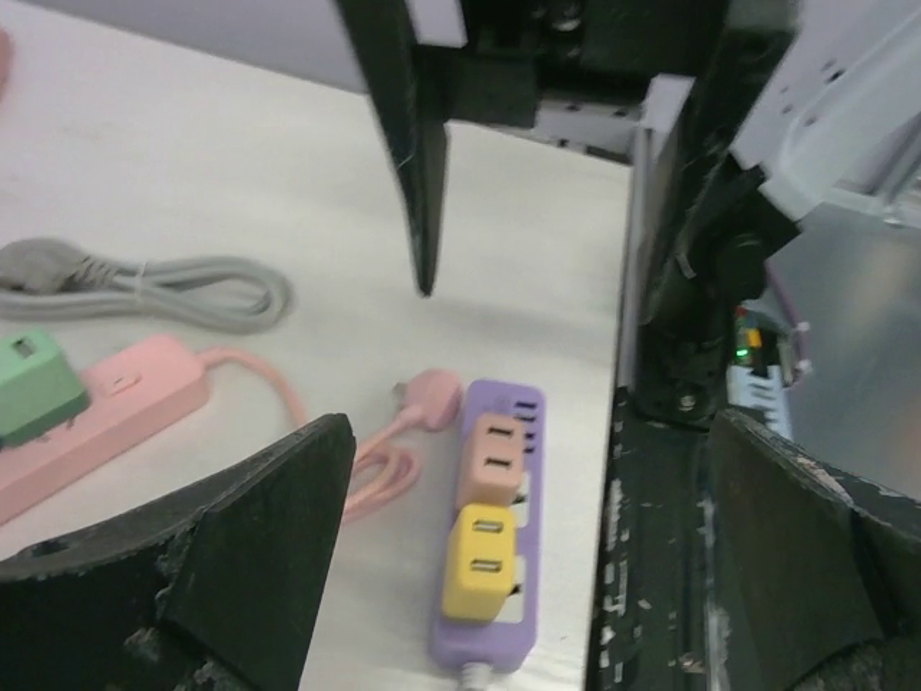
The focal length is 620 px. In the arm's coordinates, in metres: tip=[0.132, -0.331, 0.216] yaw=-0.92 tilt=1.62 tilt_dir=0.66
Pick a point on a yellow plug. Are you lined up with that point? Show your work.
Yellow plug: pixel (481, 557)
Spot straight below the gripper: (471, 654)
Offset right in the picture ≈ -0.002 m
Offset up in the picture ≈ 0.025 m
Picture right, in the arm's axes = (cos(yaw), sin(yaw)) = (cos(-0.92), sin(-0.92)) = (0.606, -0.796)
Picture up, in the arm's axes = (-sin(yaw), cos(yaw)) = (0.796, 0.606)
Move = offset right · picture right + offset up · picture up = -0.002 · (0.606, -0.796) + 0.025 · (0.796, 0.606) = (0.019, 0.017) m
New position = tip + move = (0.132, -0.331) + (0.019, 0.017) = (0.151, -0.314) m
Length of the move = √(0.019² + 0.017²) = 0.025 m
Lined up (within 0.02 m)? 0.025 ≥ 0.02, so no
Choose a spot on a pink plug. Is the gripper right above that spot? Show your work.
Pink plug: pixel (433, 389)
Spot straight below the gripper: (471, 654)
Offset right in the picture ≈ -0.034 m
Offset up in the picture ≈ 0.147 m
Picture right, in the arm's axes = (cos(yaw), sin(yaw)) = (cos(-0.92), sin(-0.92)) = (0.606, -0.796)
Picture up, in the arm's axes = (-sin(yaw), cos(yaw)) = (0.796, 0.606)
Move = offset right · picture right + offset up · picture up = -0.034 · (0.606, -0.796) + 0.147 · (0.796, 0.606) = (0.096, 0.116) m
New position = tip + move = (0.132, -0.331) + (0.096, 0.116) = (0.228, -0.215) m
Length of the move = √(0.096² + 0.116²) = 0.151 m
Lined up (within 0.02 m)? 0.151 ≥ 0.02, so no
